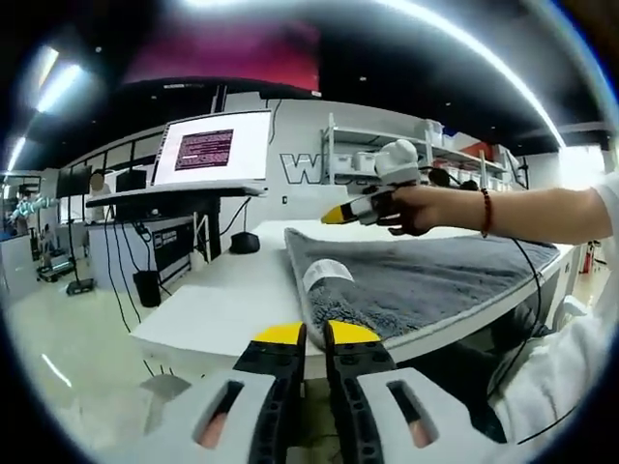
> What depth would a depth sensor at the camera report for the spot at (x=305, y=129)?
About 2.52 metres.
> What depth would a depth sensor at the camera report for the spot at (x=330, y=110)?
About 2.56 metres.
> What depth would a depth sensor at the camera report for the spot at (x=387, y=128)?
About 2.68 metres.
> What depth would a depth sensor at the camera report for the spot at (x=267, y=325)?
About 0.15 metres.
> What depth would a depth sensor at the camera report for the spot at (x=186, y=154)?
About 0.43 metres.
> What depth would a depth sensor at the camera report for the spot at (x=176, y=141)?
About 0.43 metres.
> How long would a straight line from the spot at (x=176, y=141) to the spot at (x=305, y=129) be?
About 2.39 metres.
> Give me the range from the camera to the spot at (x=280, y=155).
About 2.50 metres.
